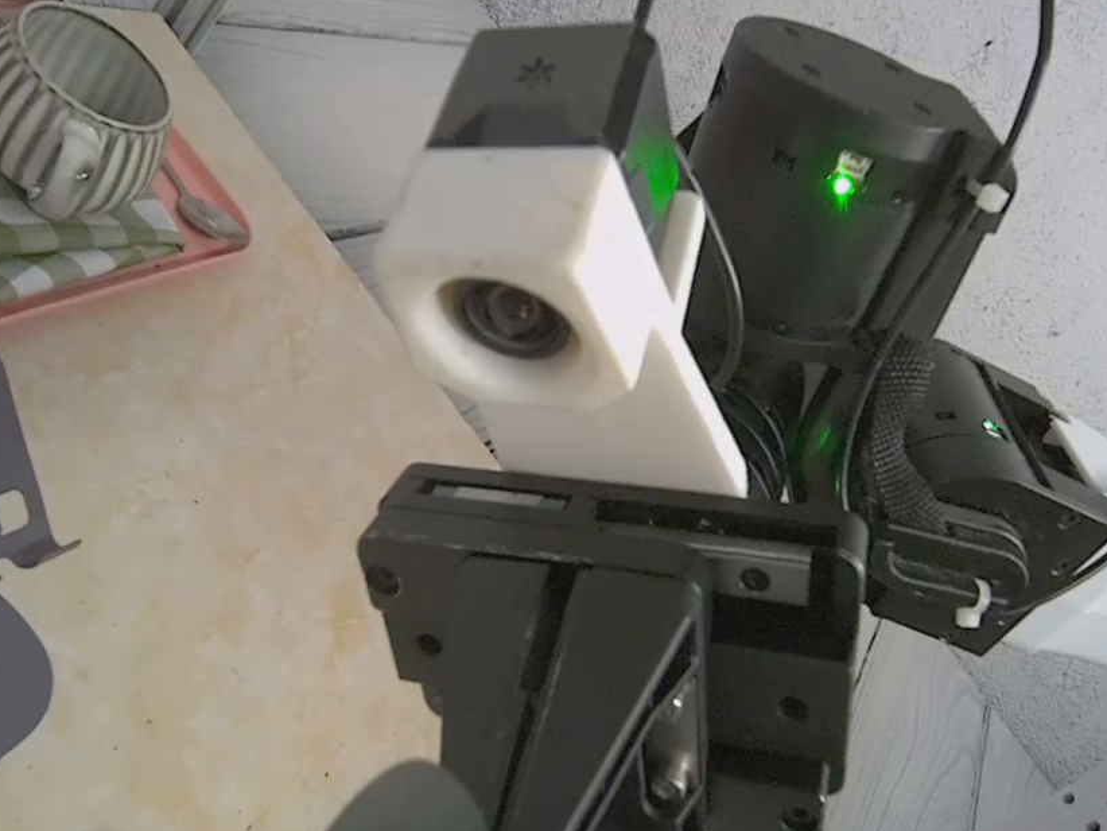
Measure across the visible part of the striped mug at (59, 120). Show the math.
Physical span ≈ 11.0 cm
Opposite edges: (1, 171), (141, 50)
Apparent span = √((141 - 1)² + (171 - 50)²) = 185 px
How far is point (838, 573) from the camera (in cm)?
16.4
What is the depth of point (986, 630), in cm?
24.5
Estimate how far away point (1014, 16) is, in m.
0.586
